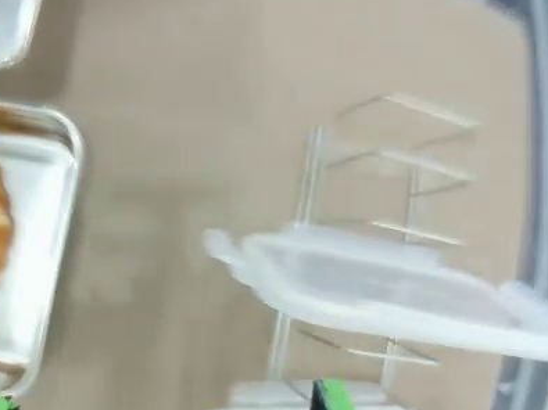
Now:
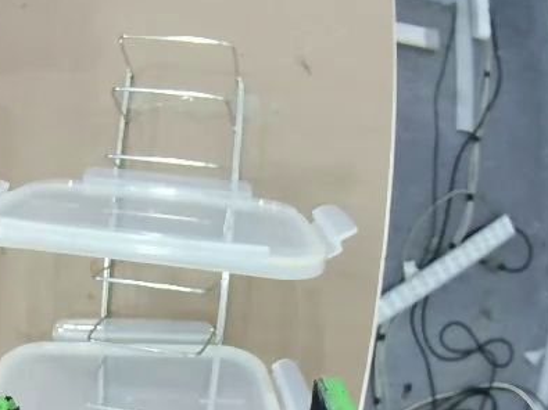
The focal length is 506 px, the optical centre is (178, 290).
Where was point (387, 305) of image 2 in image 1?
hidden
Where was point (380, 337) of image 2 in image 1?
hidden
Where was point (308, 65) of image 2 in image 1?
[474, 143]
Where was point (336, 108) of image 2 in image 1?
[493, 187]
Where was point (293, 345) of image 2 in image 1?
[440, 406]
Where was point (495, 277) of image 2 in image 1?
hidden
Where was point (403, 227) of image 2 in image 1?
hidden
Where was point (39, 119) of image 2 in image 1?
[217, 156]
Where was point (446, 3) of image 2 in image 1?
hidden
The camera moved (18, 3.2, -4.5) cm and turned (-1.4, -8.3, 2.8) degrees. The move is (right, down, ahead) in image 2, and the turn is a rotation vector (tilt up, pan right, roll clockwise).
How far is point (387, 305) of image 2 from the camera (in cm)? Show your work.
In image 1: hidden, so can't triangulate
Depth ≈ 122.6 cm
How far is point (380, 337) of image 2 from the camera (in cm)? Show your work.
In image 1: hidden, so can't triangulate
Depth ≈ 125.1 cm
